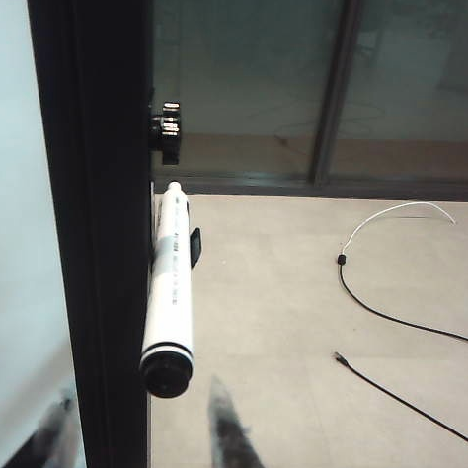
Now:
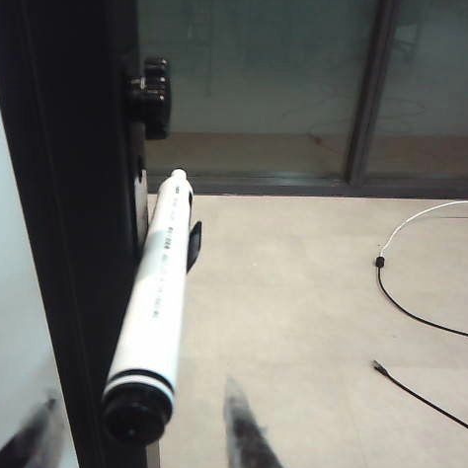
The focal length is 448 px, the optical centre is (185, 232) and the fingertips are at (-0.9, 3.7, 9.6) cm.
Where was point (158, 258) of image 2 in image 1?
[170, 258]
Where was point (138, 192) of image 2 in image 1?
[153, 206]
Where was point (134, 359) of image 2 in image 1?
[162, 335]
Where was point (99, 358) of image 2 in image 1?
[115, 357]
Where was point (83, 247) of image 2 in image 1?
[109, 251]
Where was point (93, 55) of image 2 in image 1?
[128, 104]
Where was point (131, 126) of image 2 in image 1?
[152, 155]
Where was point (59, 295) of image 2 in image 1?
[81, 292]
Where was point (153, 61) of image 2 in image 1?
[170, 105]
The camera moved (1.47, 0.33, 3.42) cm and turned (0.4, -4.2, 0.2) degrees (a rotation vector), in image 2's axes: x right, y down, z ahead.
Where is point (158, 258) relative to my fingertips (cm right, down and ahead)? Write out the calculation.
Same point in image 1: (170, 258)
Lens distortion: small
Corrected for the turn = (170, 258) rotated by (-0.4, 4.2, -0.2) degrees = (203, 261)
Shift in x = 203 - 158 = 45 px
Pixels from centre = 203 - 185 = 18 px
Depth = (focal length · move right - pixels from centre · move ahead) / shift = (448 · 1.47 - 18 · 3.42) / 45 = (658.56 - 61.56) / 45 = 597 / 45 = 13.3 cm
Right of the camera = (x - centre x) · depth / focal length = (158 - 185) · 13.3 / 448 = -0.8 cm
Down from the camera = (y - centre y) · depth / focal length = (258 - 232) · 13.3 / 448 = 0.8 cm
From the fingertips = (right, down, depth) - fingertips = (-0.8, 0.8, 13.3) - (-0.9, 3.7, 9.6) = (0.1, -2.9, 3.7) cm
If I closed now, would that point be between the fingertips? no
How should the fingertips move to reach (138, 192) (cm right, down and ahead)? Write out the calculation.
Same point in image 1: (153, 206)
Lens distortion: small
Corrected for the turn = (153, 206) rotated by (-0.4, 4.2, -0.2) degrees = (186, 209)
Shift in x = 186 - 138 = 48 px
Pixels from centre = 186 - 185 = 1 px
Depth = (focal length · move right - pixels from centre · move ahead) / shift = (448 · 1.47 - 1 · 3.42) / 48 = (658.56 - 3.42) / 48 = 655.14 / 48 = 13.6 cm
Right of the camera = (x - centre x) · depth / focal length = (138 - 185) · 13.6 / 448 = -1.4 cm
Down from the camera = (y - centre y) · depth / focal length = (192 - 232) · 13.6 / 448 = -1.2 cm
From the fingertips = (right, down, depth) - fingertips = (-1.4, -1.2, 13.6) - (-0.9, 3.7, 9.6) = (-0.5, -4.9, 4.0) cm
If I closed now, would that point be between the fingertips? no
